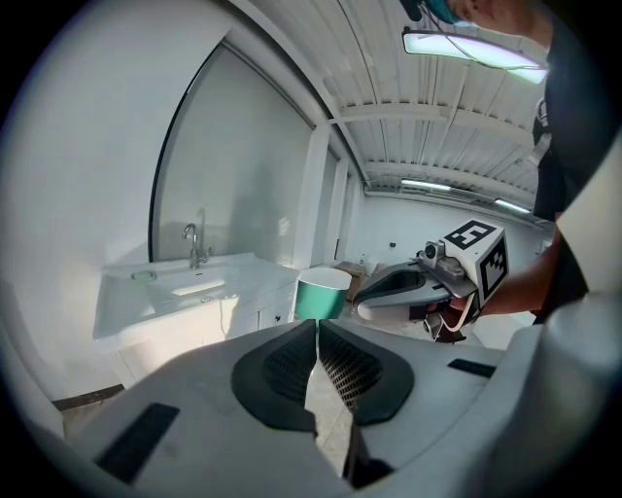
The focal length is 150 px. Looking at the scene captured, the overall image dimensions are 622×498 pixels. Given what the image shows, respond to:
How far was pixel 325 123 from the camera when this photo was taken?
1703 mm

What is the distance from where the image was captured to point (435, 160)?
223.5 cm

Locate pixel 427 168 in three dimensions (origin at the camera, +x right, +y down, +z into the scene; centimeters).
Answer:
(255.1, -178.4, 255.6)

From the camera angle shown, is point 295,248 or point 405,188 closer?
point 295,248

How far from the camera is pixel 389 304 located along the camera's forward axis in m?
0.137

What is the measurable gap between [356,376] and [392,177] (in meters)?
4.565

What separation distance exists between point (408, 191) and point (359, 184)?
1608 mm

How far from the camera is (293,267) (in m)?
1.982

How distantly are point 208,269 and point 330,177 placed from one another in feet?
8.358

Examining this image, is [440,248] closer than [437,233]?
Yes

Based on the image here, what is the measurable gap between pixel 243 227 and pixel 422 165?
3.768m

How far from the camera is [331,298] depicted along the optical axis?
1132 millimetres

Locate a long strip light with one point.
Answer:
(462, 46)

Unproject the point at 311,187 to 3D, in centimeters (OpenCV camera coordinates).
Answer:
(-2.0, -80.7, 184.9)

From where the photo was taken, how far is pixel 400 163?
2853 mm

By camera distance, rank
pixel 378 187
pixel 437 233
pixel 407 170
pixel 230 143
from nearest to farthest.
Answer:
pixel 230 143 → pixel 407 170 → pixel 437 233 → pixel 378 187

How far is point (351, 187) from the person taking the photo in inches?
133.16

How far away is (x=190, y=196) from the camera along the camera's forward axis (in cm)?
74.7
